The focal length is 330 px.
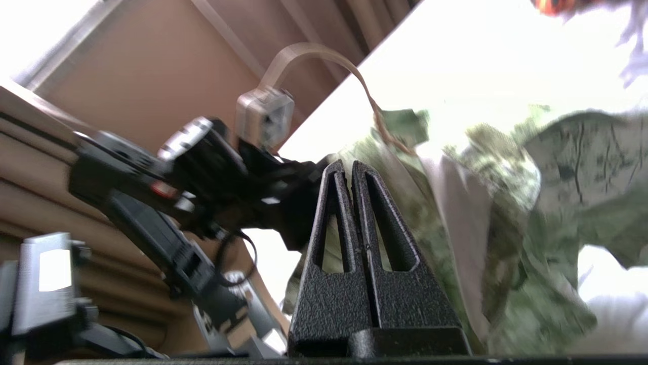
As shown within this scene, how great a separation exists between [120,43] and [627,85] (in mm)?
1679

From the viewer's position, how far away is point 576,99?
1.909 feet

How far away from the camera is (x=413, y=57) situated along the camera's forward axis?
2.831 ft

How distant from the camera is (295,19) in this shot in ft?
5.309

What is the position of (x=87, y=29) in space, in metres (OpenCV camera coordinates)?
(-0.951, -0.615, 1.295)

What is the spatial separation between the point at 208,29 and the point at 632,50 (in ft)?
4.884

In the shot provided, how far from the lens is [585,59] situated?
62.4cm

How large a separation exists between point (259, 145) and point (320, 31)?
1.590 metres

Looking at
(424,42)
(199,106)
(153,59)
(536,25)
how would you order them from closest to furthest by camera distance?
1. (536,25)
2. (424,42)
3. (153,59)
4. (199,106)

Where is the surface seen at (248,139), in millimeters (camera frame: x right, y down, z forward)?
(-71, -40, 304)

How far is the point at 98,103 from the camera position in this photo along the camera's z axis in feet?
4.774

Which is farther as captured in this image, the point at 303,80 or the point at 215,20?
the point at 303,80

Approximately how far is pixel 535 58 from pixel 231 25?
1.307m

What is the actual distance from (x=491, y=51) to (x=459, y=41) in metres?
0.095

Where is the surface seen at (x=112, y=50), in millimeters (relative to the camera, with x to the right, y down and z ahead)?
(-912, -564, 1385)

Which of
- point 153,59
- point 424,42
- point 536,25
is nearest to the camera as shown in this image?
point 536,25

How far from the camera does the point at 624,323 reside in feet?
1.364

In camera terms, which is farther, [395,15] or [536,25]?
[395,15]

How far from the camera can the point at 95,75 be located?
1.388 metres

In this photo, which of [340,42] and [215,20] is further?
[340,42]

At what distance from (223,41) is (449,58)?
44.89 inches

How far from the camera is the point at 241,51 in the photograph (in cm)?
159.2

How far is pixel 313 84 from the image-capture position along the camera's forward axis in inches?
74.07
